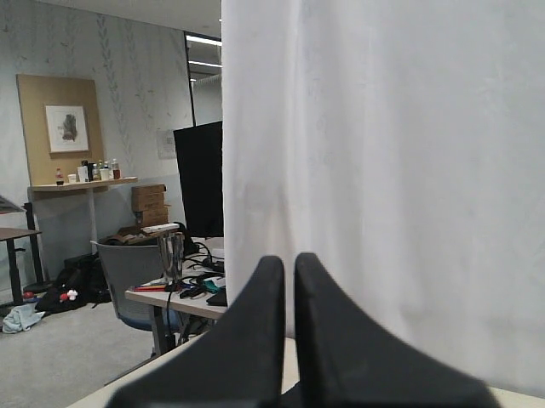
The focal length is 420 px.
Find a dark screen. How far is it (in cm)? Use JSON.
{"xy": [200, 178], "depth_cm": 150.8}
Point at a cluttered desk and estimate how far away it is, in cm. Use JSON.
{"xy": [174, 293], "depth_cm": 146.6}
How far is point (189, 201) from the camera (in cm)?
154.1
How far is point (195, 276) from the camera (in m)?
1.611
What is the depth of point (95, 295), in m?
4.509
